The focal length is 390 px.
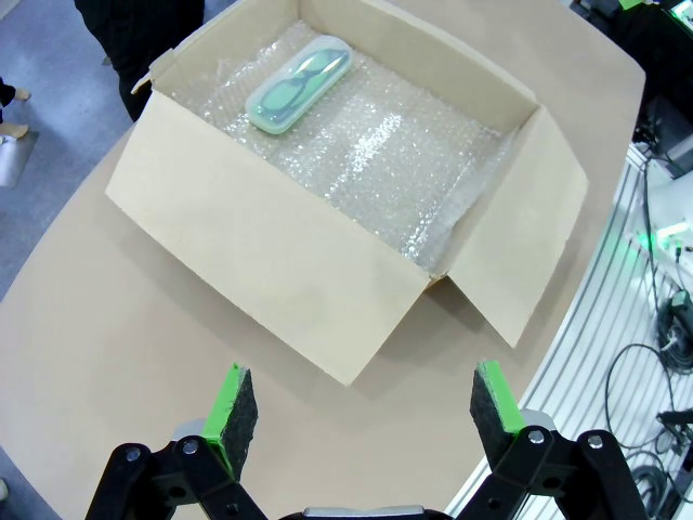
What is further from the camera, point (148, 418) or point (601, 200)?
point (601, 200)

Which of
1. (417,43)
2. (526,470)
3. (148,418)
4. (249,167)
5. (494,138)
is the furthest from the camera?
(494,138)

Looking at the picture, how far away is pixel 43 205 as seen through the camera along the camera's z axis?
1234mm

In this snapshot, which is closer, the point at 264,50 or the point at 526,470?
the point at 526,470

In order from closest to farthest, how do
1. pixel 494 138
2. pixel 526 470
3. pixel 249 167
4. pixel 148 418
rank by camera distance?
1. pixel 526 470
2. pixel 249 167
3. pixel 148 418
4. pixel 494 138

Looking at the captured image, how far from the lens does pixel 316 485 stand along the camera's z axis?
14.52 inches

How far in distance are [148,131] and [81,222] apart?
161mm

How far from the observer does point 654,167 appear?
26.77 inches

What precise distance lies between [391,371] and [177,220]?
26.9 centimetres

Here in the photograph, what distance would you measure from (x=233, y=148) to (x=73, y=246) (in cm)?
25.6

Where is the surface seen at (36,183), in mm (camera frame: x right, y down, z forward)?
(-1295, -344, 1247)

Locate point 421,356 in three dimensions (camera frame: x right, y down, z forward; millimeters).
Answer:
(81, 98, 410)

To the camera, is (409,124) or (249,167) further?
(409,124)

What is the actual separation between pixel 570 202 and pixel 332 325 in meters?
0.301

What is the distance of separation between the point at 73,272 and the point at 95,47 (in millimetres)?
1748

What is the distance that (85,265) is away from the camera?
0.400 m

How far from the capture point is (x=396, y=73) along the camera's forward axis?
0.481 metres

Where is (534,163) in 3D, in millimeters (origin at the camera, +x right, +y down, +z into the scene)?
(195, -107, 366)

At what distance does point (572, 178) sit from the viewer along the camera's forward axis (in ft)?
1.309

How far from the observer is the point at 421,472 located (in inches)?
14.97

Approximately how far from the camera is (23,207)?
3.993 feet

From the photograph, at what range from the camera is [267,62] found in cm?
47.0

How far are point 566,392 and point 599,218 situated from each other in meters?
0.288
